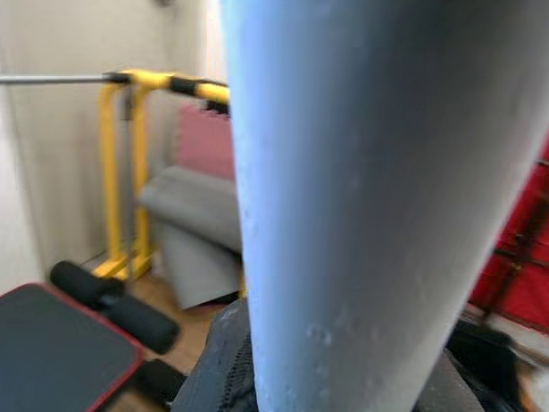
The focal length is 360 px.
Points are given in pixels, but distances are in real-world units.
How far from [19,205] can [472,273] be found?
1.167 meters

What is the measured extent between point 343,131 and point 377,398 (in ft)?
0.158

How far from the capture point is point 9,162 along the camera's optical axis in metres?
0.909

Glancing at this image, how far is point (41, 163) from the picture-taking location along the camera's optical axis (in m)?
0.984

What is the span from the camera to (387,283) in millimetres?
52

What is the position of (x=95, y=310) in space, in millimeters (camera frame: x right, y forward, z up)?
(-317, 641, -184)

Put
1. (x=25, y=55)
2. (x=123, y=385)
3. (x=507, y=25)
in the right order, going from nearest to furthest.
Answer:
(x=507, y=25), (x=123, y=385), (x=25, y=55)

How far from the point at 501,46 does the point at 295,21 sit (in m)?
0.024

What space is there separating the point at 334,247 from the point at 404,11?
0.030 meters

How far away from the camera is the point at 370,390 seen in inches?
2.48

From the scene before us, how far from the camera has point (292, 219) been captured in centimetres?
5.1

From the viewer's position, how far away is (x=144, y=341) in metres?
0.594

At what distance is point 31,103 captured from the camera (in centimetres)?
89.7

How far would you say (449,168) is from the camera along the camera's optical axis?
4.7 centimetres

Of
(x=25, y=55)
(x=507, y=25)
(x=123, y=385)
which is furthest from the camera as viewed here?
(x=25, y=55)

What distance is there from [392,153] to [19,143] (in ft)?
3.605

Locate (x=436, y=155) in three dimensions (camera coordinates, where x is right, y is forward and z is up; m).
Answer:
(0.021, 0.046, 0.006)

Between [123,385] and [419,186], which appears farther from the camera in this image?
[123,385]

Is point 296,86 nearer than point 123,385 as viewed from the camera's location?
Yes

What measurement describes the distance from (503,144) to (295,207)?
1.10 inches

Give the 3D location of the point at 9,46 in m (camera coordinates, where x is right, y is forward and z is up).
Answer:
(-0.611, 0.830, 0.368)

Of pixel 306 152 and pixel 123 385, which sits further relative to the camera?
pixel 123 385

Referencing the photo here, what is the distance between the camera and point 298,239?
0.051 meters
